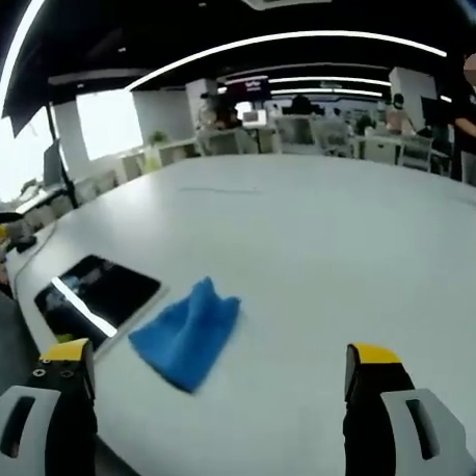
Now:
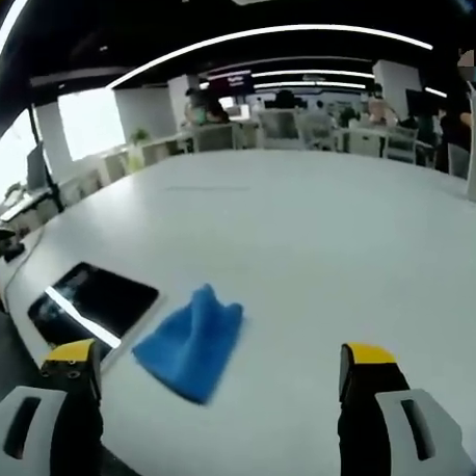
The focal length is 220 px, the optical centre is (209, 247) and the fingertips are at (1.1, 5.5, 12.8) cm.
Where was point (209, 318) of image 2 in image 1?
[206, 310]
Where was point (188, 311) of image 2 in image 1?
[186, 302]
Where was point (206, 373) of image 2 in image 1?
[198, 363]
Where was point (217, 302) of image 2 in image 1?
[215, 295]
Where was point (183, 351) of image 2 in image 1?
[178, 340]
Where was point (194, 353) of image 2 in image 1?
[189, 343]
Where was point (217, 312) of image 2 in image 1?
[214, 304]
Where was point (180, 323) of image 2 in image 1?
[177, 314]
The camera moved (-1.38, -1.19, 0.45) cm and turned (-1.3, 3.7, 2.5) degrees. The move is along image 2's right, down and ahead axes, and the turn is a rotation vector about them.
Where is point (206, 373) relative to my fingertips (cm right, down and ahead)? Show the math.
In image 1: (198, 363)
Lens distortion: noticeable, but triangulation still works here
With the camera's turn undone = (198, 363) rotated by (1.3, -3.7, -2.5) degrees = (189, 358)
Parallax in x = 189 - 206 = -17 px
Pixels from centre = 189 - 209 = -20 px
Depth = (focal length * move right - pixels from centre * move ahead) / parallax = (220 * (-1.38) - (-20) * 0.45) / (-17) = (-303.6 - (-9)) / (-17) = -294.6 / (-17) = 17.3 cm
Right of the camera ~ -0.3 cm
Down from the camera ~ 11.2 cm
Offset = (right, down, depth) - fingertips = (-0.3, 11.2, 17.3) - (1.1, 5.5, 12.8) = (-1.4, 5.7, 4.5) cm
Is that point where the fingertips would close? no
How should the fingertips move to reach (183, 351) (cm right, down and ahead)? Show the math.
In image 1: (178, 340)
Lens distortion: small
With the camera's turn undone = (178, 340) rotated by (1.3, -3.7, -2.5) degrees = (168, 337)
Parallax in x = 168 - 183 = -15 px
Pixels from centre = 168 - 209 = -41 px
Depth = (focal length * move right - pixels from centre * move ahead) / parallax = (220 * (-1.38) - (-41) * 0.45) / (-15) = (-303.6 - (-18.45)) / (-15) = -285.15 / (-15) = 19.0 cm
Right of the camera ~ -2.5 cm
Down from the camera ~ 9.8 cm
Offset = (right, down, depth) - fingertips = (-2.5, 9.8, 19.0) - (1.1, 5.5, 12.8) = (-3.6, 4.3, 6.2) cm
Is that point where the fingertips would close? no
